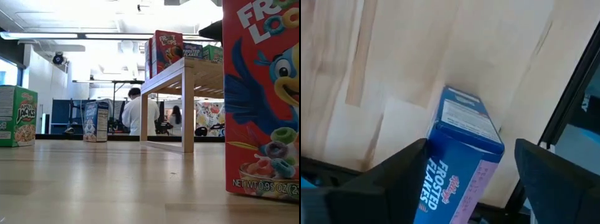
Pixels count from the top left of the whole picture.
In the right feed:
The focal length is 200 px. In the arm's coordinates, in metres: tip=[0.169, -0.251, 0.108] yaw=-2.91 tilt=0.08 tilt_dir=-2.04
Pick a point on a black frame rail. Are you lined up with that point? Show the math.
Black frame rail: at (579, 93)
Where the gripper would land: (474, 149)
Error right in the image ≈ 0.131 m
Error up in the image ≈ 0.007 m
Image right, in the arm's axes = (cos(yaw), sin(yaw)) = (cos(-2.91), sin(-2.91)) = (-0.973, -0.230)
Image up, in the arm's axes = (-sin(yaw), cos(yaw)) = (0.230, -0.973)
Move = error right × image right + error up × image up = 0.131 × (-0.973, -0.230) + 0.007 × (0.230, -0.973) = (-0.126, -0.037) m
Target = tip + move = (0.169, -0.251) + (-0.126, -0.037) = (0.043, -0.288) m
Distance to move = √((-0.126)² + (-0.037)²) = 0.131 m
Lined up (within 0.02 m)? 0.131 ≥ 0.02, so no
